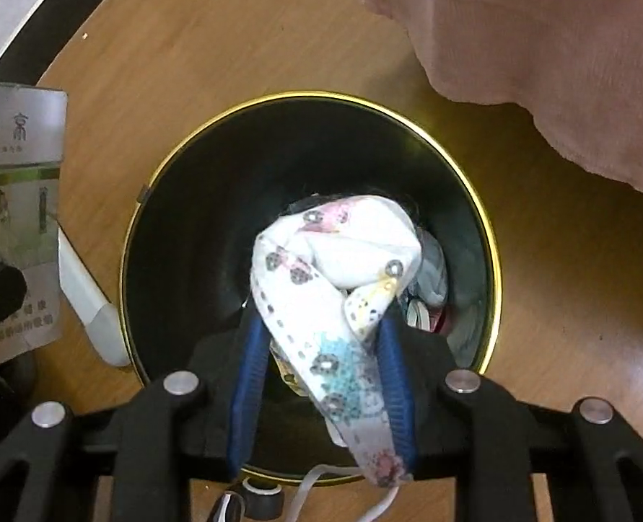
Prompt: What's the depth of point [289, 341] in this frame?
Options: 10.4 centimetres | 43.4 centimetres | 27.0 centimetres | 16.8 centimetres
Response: 10.4 centimetres

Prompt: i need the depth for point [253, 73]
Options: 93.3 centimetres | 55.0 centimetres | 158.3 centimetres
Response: 55.0 centimetres

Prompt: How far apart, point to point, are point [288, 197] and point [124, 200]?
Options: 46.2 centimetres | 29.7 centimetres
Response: 29.7 centimetres

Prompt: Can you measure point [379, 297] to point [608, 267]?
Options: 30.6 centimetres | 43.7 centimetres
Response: 43.7 centimetres

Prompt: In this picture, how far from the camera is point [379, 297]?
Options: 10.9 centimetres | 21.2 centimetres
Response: 10.9 centimetres

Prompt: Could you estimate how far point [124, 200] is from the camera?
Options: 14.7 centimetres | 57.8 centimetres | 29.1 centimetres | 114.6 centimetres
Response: 57.8 centimetres

